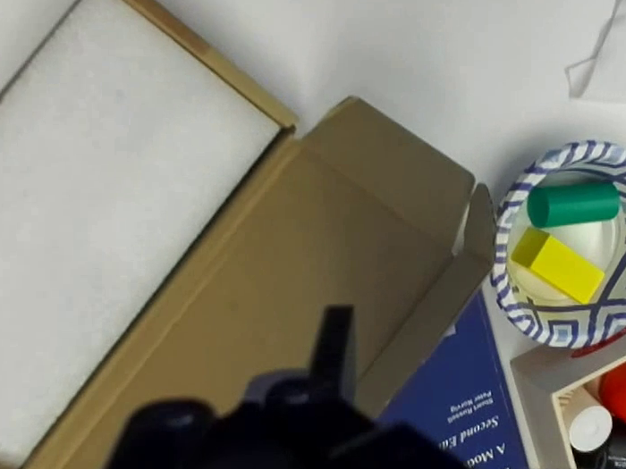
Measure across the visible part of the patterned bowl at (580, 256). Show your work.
Real size ≈ 15.2 cm
Edges: (570, 347), (595, 141)
Size in pixels = √((595 − 570)² + (347 − 141)²) = 208 px
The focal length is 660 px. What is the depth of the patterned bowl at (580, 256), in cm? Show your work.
Depth = focal length × real size / size in pixels = 660 × 15.2 / 208 = 48.2 cm
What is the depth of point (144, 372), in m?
0.393
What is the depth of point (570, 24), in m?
0.473
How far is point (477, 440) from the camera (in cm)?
47.1
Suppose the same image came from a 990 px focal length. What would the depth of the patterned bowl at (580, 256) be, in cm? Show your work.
Depth = focal length × real size / size in pixels = 990 × 15.2 / 208 = 72.3 cm
